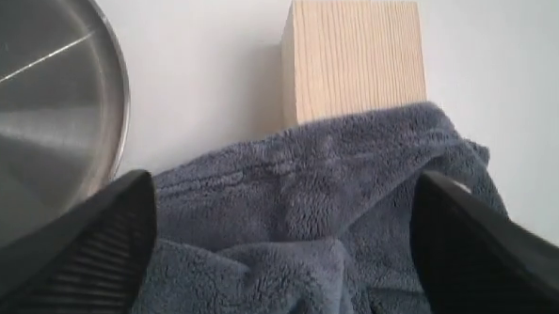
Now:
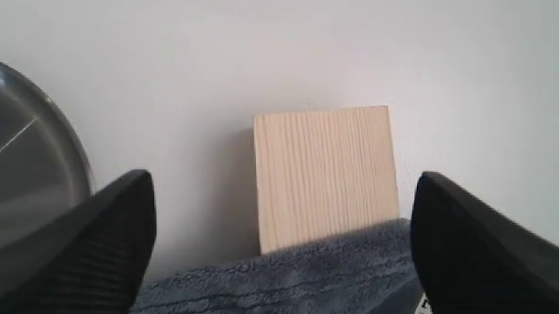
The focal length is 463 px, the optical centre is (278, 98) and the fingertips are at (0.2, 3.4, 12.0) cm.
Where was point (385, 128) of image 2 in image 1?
[414, 22]
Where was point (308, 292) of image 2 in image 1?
[342, 157]
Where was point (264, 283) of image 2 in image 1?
[300, 148]
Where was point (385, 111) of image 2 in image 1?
[414, 7]
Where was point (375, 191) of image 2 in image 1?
[404, 77]
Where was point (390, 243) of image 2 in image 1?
[419, 117]
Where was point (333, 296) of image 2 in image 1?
[364, 164]
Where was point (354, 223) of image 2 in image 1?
[384, 103]
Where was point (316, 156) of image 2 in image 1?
[350, 41]
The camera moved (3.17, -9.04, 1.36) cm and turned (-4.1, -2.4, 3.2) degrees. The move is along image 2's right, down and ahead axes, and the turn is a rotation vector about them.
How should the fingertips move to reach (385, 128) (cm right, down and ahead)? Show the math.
Match in image 1: (414, 22)
Lens distortion: small
With the camera's turn undone = (414, 22) rotated by (4.1, 2.4, -3.2) degrees = (432, -22)
Shift in y = -22 − 128 = -150 px
Pixels from centre = -22 − 98 = -120 px
Depth = (focal length × move down − pixels from centre × move ahead) / shift = (463 × (-9.04) − (-120) × 1.36) / (-150) = (-4185.52 − (-163.2)) / (-150) = -4022.32 / (-150) = 26.8 cm
Right of the camera = (x − centre x) × depth / focal length = (385 − 278) × 26.8 / 463 = 6.2 cm
Down from the camera = (y − centre y) × depth / focal length = (128 − 98) × 26.8 / 463 = 1.7 cm
From the fingertips = (right, down, depth) − fingertips = (6.2, 1.7, 26.8) − (0.2, 3.4, 12.0) = (6.0, -1.7, 14.8) cm
Between the fingers? no
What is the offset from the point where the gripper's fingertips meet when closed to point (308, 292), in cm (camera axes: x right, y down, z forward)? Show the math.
Match in image 1: (342, 157)
Lens distortion: small
With the camera's turn undone = (342, 157) rotated by (4.1, 2.4, -3.2) degrees = (364, 120)
Shift in y = 120 − 292 = -172 px
Pixels from centre = 120 − 98 = 22 px
Depth = (focal length × move down − pixels from centre × move ahead) / shift = (463 × (-9.04) − 22 × 1.36) / (-172) = (-4185.52 − 29.92) / (-172) = -4215.44 / (-172) = 24.5 cm
Right of the camera = (x − centre x) × depth / focal length = (308 − 278) × 24.5 / 463 = 1.6 cm
Down from the camera = (y − centre y) × depth / focal length = (292 − 98) × 24.5 / 463 = 10.3 cm
From the fingertips = (right, down, depth) − fingertips = (1.6, 10.3, 24.5) − (0.2, 3.4, 12.0) = (1.4, 6.9, 12.5) cm
Between the fingers? no
